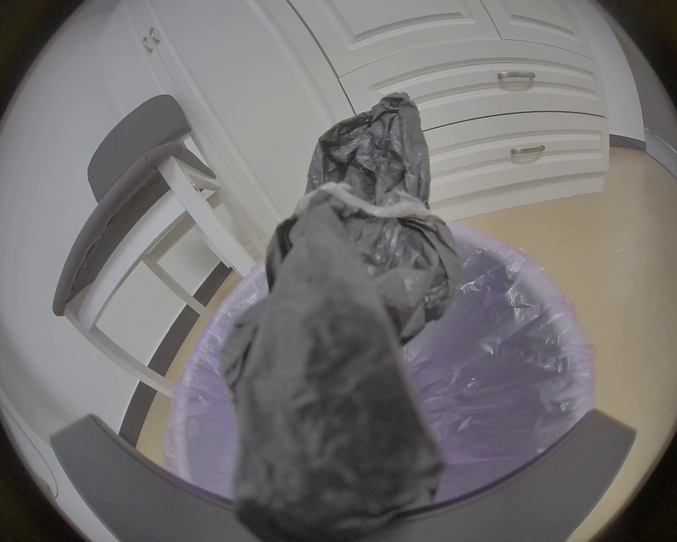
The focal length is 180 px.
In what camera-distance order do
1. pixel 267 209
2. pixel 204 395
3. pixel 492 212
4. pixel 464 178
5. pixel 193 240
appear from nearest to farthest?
1. pixel 204 395
2. pixel 464 178
3. pixel 492 212
4. pixel 267 209
5. pixel 193 240

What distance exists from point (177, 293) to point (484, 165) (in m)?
1.000

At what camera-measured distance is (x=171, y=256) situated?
73.4cm

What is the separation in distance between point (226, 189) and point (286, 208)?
22.4 centimetres

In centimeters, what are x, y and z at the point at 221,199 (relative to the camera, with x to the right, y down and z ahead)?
(-35.6, -21.9, 47.6)

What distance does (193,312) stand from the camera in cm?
78.1

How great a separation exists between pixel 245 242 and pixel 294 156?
0.403m

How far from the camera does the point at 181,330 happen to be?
2.314 feet

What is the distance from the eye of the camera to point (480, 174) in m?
0.358

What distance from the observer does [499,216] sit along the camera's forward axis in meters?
0.400

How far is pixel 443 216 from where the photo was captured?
47.3cm

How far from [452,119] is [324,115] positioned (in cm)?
29.5

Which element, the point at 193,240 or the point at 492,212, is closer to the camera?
the point at 492,212

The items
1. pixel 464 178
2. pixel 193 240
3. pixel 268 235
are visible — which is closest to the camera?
pixel 464 178

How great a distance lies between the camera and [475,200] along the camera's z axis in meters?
0.413

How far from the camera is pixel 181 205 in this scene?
0.599ft

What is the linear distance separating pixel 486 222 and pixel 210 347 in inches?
24.38

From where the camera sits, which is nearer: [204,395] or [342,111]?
[204,395]

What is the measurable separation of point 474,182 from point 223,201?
71.1cm

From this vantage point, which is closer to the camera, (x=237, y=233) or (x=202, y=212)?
(x=202, y=212)

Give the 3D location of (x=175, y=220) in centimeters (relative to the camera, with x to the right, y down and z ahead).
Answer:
(-22.0, -6.8, 19.0)

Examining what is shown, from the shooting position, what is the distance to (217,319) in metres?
0.143

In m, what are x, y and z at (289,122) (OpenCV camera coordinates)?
(-0.121, -0.368, 0.366)
